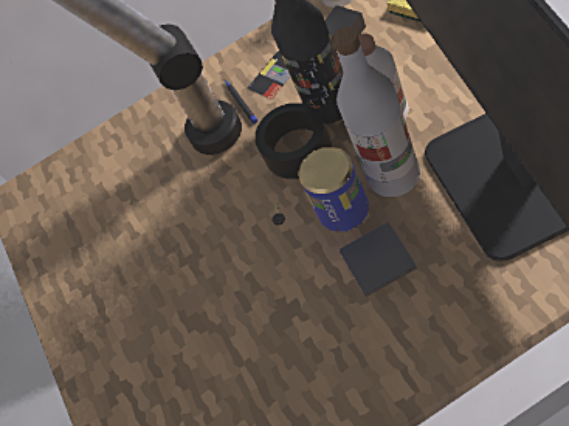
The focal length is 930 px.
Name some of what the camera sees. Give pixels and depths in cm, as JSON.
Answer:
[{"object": "bottle", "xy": [374, 120], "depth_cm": 116.6}, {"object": "monitor", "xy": [512, 81], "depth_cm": 100.0}]

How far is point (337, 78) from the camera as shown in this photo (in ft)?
4.43

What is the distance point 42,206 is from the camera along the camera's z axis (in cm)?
149.3

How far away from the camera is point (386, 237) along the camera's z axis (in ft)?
4.18

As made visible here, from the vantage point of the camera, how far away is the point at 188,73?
51.24 inches

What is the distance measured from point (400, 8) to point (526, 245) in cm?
46.5

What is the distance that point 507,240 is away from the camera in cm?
121.9

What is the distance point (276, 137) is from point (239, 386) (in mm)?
387

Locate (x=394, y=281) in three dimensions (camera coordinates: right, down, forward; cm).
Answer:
(14.5, 8.9, 124.8)

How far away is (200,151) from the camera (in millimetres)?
1444

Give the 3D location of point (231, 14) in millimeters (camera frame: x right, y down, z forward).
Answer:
(-103, -386, 1795)

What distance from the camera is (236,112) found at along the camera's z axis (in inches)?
56.99

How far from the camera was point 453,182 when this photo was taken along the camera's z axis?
1.29 m
